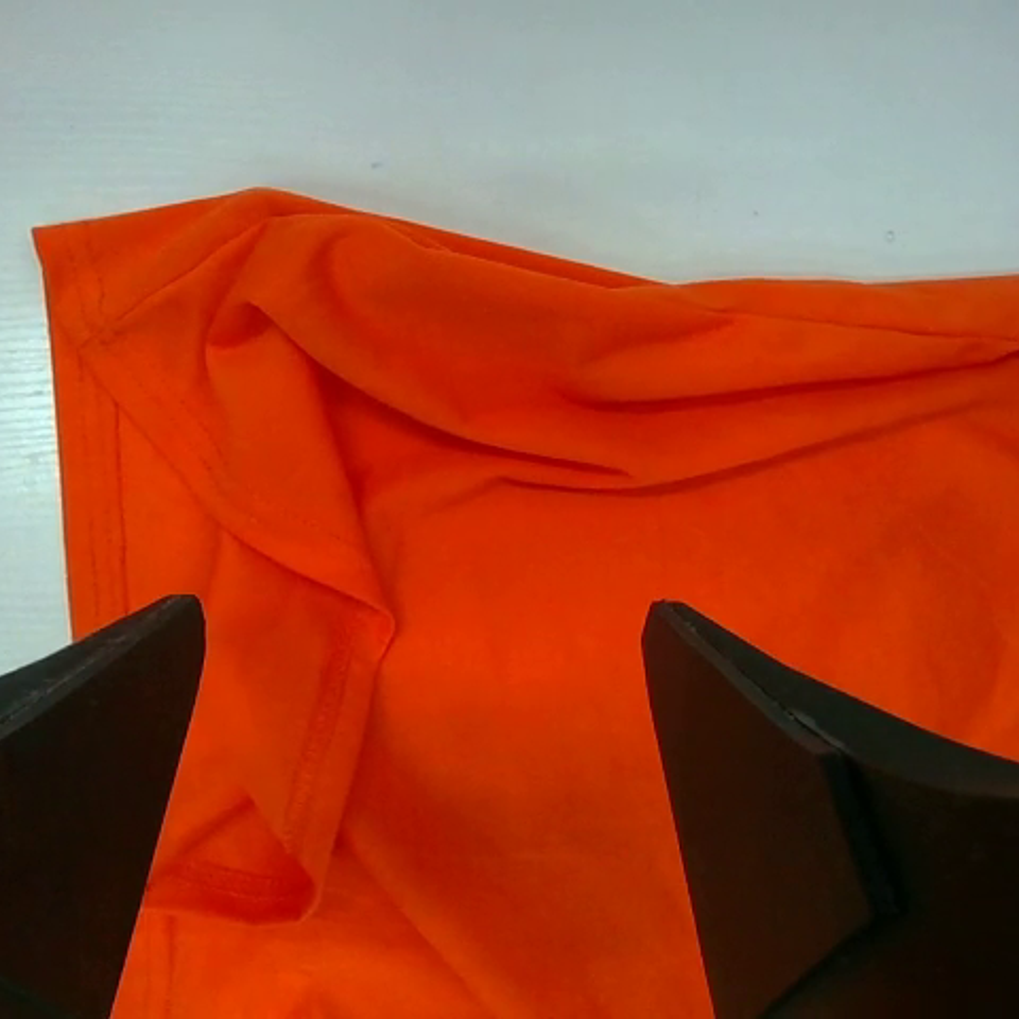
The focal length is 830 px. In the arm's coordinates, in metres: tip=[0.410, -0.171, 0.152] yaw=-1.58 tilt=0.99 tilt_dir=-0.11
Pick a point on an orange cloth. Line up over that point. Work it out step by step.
Orange cloth: at (427, 457)
Going straight down, the gripper lands at: (375, 612)
Offset right in the picture ≈ 0.018 m
Offset up in the picture ≈ 0.052 m
Picture right, in the arm's axes = (cos(yaw), sin(yaw)) = (cos(-1.58), sin(-1.58)) = (-0.009, -1.000)
Picture up, in the arm's axes = (-sin(yaw), cos(yaw)) = (1.000, -0.009)
Move = offset right · picture right + offset up · picture up = 0.018 · (-0.009, -1.000) + 0.052 · (1.000, -0.009) = (0.052, -0.018) m
New position = tip + move = (0.410, -0.171) + (0.052, -0.018) = (0.462, -0.189) m
Length of the move = √(0.052² + (-0.018)²) = 0.055 m
Already lined up (within 0.02 m)? 0.055 ≥ 0.02, so no
